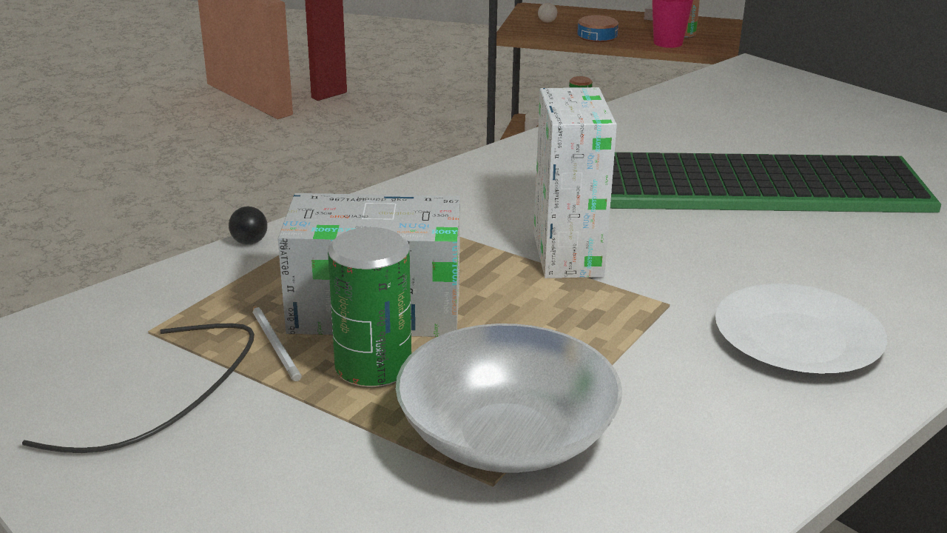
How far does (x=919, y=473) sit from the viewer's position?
1728 millimetres

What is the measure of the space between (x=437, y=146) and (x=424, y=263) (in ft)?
7.655

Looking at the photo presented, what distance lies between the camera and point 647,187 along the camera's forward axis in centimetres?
124.5

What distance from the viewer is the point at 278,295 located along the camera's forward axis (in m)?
1.058

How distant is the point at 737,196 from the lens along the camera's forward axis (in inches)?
48.60

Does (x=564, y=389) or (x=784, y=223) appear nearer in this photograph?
(x=564, y=389)

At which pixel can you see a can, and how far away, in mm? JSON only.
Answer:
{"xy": [370, 305], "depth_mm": 884}

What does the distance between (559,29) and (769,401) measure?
160.7 centimetres

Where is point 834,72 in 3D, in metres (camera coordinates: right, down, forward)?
(0.526, -0.283, 1.610)

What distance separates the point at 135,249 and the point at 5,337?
5.733 ft

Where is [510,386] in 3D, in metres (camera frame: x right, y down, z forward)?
(0.030, 0.099, 0.918)

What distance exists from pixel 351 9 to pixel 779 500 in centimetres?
385.6

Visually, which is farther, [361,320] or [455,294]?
[455,294]

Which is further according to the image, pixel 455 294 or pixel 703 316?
pixel 703 316

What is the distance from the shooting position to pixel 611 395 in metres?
0.858

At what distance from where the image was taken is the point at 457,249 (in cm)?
97.1

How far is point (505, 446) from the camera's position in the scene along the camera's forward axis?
2.809 feet

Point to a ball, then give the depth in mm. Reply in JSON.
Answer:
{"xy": [248, 225], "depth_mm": 1127}

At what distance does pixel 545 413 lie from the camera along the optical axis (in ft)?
2.931
